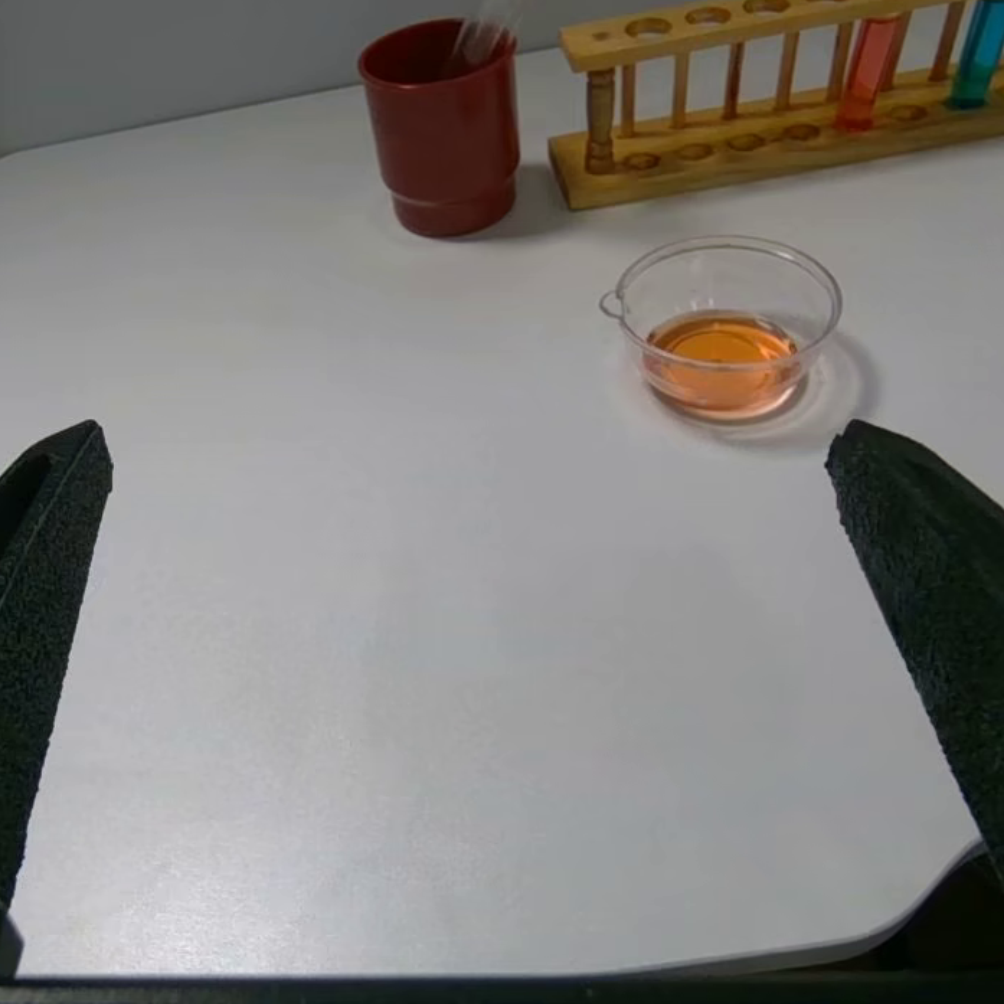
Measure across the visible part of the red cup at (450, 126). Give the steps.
Real size ≈ 7.3 cm
Opposite edges: (373, 130), (515, 124)
Size in pixels = √((515 - 373)² + (130 - 124)²) = 142 px
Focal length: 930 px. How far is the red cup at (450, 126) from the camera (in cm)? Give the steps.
Distance from the camera = focal length × real size / size in pixels = 930 × 7.3 / 142 = 47.8 cm
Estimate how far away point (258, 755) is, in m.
0.310
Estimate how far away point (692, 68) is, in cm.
60.5
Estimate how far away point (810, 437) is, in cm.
36.8
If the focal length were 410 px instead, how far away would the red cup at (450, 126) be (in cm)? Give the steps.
Distance from the camera = focal length × real size / size in pixels = 410 × 7.3 / 142 = 21.1 cm
